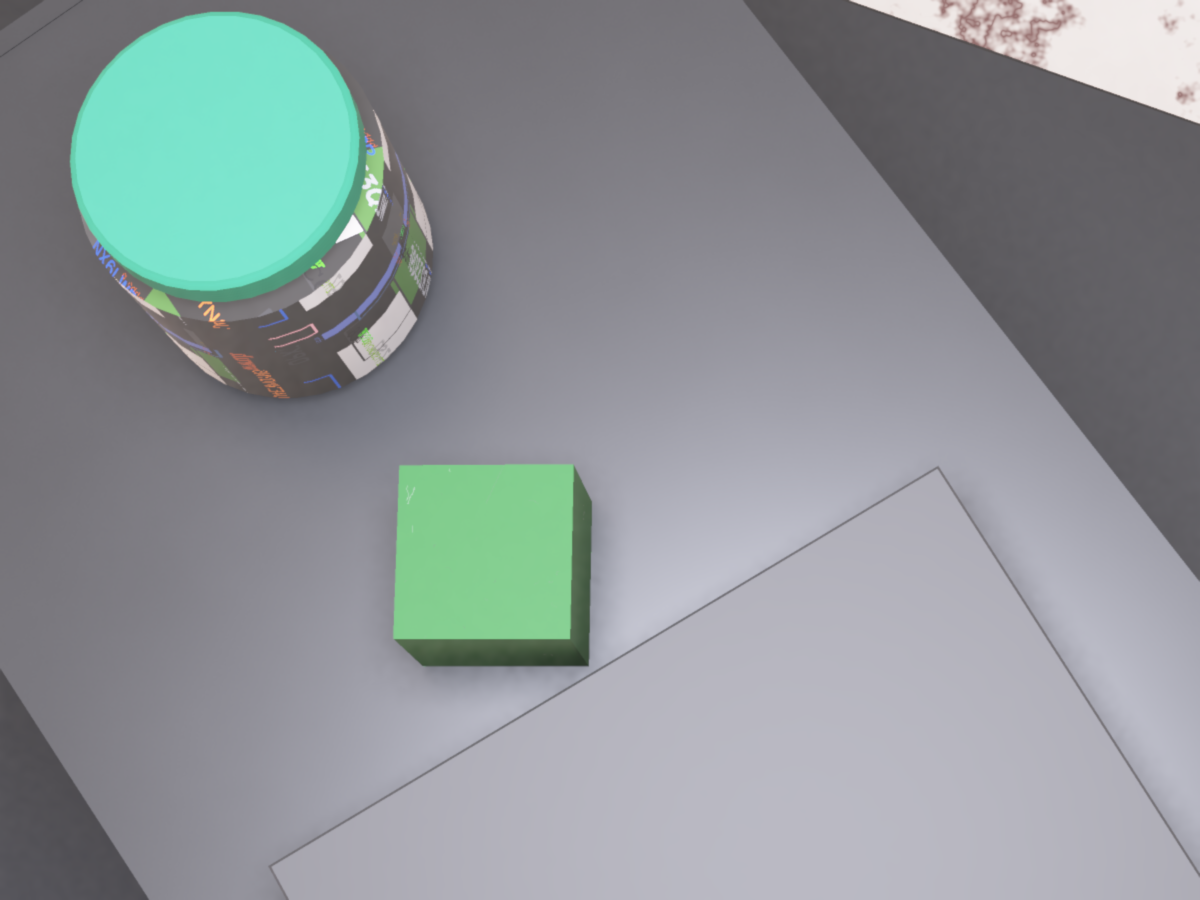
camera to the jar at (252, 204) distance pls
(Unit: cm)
Approximately 74.1 cm.

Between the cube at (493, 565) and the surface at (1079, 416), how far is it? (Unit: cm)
Approximately 42.2 cm.

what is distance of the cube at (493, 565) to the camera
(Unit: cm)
Approximately 77.3 cm.

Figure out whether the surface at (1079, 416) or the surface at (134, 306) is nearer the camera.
The surface at (134, 306).

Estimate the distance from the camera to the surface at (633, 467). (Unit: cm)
Approximately 82.7 cm.

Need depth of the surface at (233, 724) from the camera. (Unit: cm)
Approximately 82.1 cm.

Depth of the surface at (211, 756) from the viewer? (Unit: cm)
Approximately 82.0 cm.

